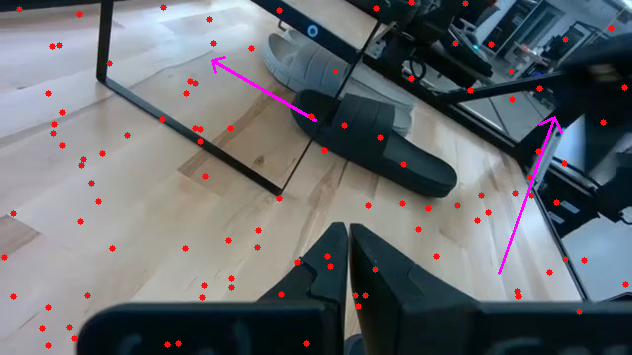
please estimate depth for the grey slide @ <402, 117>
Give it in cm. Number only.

53.7

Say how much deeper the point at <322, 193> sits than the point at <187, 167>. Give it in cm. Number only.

5.4

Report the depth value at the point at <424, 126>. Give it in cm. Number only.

63.6

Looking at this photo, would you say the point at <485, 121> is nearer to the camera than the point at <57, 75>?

No.

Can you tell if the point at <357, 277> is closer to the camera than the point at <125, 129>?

Yes.

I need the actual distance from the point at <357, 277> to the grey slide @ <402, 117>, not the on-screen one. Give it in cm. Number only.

48.7

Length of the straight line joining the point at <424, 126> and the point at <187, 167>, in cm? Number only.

48.3

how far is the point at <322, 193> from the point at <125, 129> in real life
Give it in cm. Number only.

20.4

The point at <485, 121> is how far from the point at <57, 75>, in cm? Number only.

81.0

